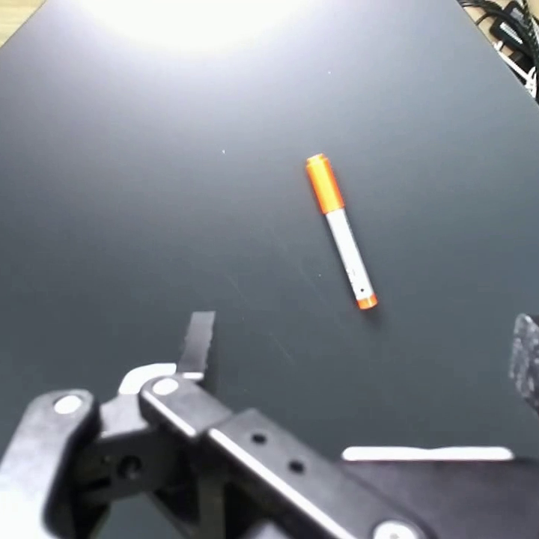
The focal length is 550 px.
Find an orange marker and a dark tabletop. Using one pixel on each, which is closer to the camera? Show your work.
Orange marker: at (340, 232), depth ≈ 47.1 cm
Dark tabletop: at (82, 247), depth ≈ 51.8 cm
Depths: 47.1 < 51.8
Closer: orange marker
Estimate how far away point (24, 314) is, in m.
0.537
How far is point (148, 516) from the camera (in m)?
0.563
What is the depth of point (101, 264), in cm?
51.9
